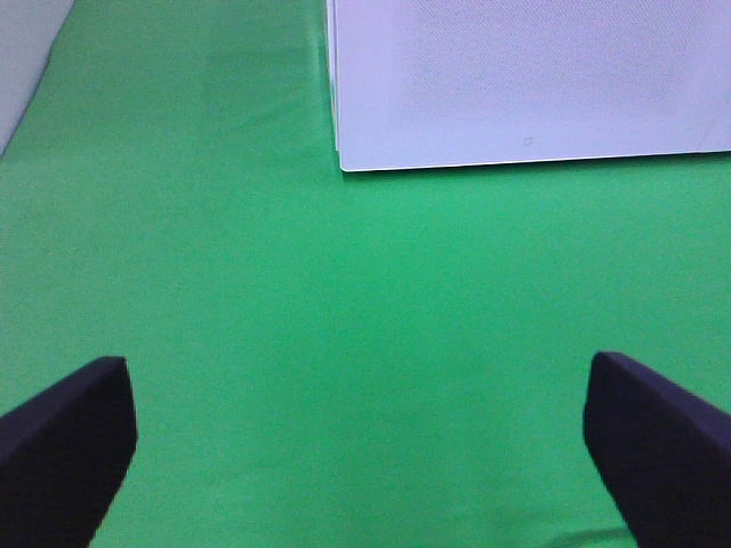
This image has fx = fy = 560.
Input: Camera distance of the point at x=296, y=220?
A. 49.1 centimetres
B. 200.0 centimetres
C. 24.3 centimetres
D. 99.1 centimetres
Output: A
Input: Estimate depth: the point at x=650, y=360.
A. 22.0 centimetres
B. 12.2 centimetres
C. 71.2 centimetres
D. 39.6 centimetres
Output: D
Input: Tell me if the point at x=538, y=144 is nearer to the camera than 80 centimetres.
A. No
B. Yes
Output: B
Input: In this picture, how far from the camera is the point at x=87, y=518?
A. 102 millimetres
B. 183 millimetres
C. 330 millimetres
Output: A
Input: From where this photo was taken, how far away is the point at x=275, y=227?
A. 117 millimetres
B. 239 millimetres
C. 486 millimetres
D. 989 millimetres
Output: C
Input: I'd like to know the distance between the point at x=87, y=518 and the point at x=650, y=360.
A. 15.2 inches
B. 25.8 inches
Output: A
